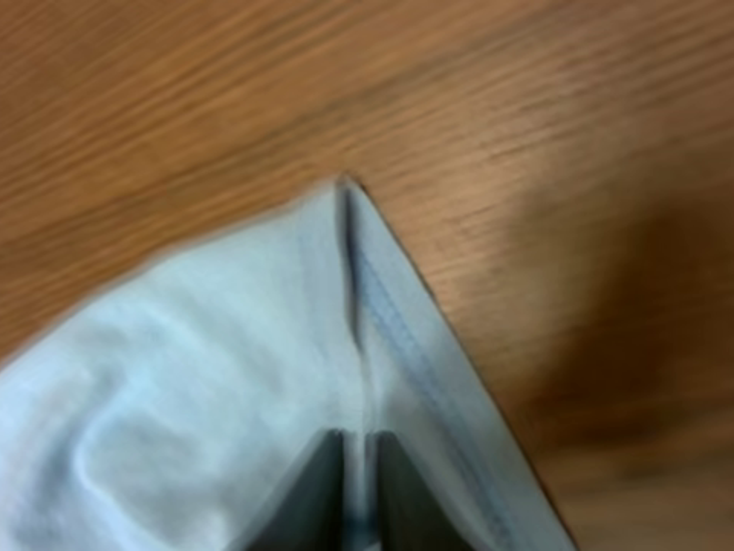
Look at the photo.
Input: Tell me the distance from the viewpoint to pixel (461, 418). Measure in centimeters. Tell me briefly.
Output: 11.3 cm from the camera.
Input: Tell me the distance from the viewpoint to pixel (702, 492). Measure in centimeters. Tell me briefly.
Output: 9.9 cm from the camera.
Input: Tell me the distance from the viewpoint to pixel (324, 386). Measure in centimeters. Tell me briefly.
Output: 12.2 cm from the camera.
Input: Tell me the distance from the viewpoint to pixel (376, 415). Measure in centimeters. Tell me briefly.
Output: 11.8 cm from the camera.
